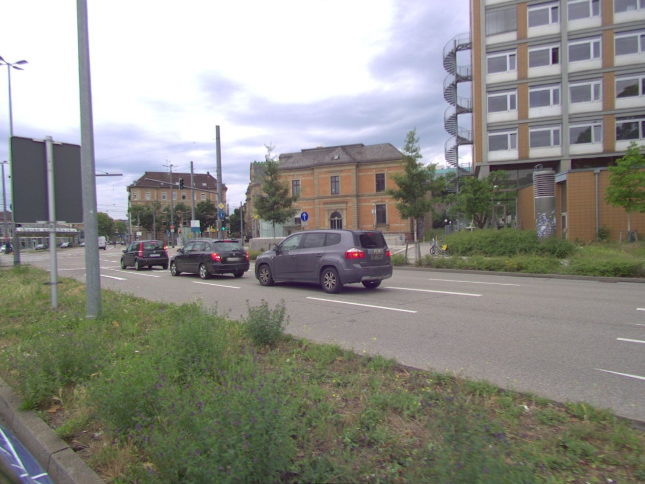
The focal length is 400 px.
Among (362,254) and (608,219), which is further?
(608,219)

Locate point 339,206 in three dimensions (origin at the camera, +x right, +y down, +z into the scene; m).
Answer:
(2.33, -4.66, 54.76)

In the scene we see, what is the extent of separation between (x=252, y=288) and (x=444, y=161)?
4093 cm

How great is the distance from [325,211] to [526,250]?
37.0 m

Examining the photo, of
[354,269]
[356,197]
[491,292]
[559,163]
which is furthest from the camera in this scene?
[356,197]

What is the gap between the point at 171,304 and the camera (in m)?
9.20

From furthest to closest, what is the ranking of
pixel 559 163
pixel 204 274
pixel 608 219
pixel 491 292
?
pixel 559 163
pixel 608 219
pixel 204 274
pixel 491 292

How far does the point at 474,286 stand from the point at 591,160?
31419mm

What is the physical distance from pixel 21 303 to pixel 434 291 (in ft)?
33.2

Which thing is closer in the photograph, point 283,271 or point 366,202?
point 283,271

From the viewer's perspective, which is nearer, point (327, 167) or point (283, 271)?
point (283, 271)

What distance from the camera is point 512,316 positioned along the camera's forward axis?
7.11m

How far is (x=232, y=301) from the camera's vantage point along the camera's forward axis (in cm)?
939

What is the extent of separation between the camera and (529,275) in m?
14.6

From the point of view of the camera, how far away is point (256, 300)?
9.56m

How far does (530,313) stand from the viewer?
7.38 meters

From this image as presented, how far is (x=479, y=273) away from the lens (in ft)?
51.4

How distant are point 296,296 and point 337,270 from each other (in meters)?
1.22

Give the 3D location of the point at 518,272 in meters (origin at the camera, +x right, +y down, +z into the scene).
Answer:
(7.41, 1.12, 15.14)

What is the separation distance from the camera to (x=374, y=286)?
11.1m

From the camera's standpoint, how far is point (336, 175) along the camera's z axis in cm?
5494

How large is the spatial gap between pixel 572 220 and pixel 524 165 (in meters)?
13.6

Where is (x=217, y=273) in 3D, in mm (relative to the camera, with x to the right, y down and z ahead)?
(-3672, 1080, 14158)
